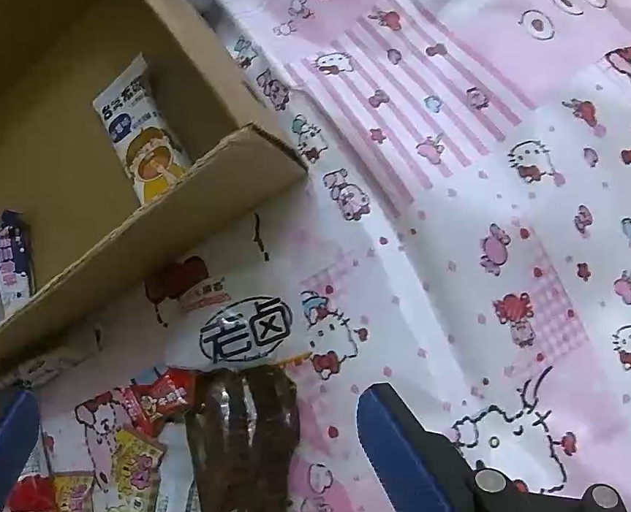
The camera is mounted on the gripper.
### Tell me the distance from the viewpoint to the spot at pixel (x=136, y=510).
The camera is 0.182 m from the spot at pixel (x=136, y=510).

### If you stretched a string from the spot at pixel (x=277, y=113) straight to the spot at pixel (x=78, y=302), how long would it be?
Roughly 0.135 m.

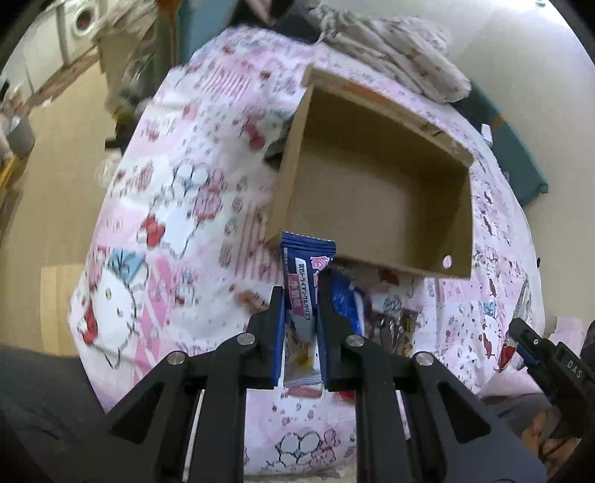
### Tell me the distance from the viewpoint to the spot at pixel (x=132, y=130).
The camera is 0.488 m from the spot at pixel (x=132, y=130).

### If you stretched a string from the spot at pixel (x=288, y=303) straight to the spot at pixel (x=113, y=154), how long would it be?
Roughly 1.064 m.

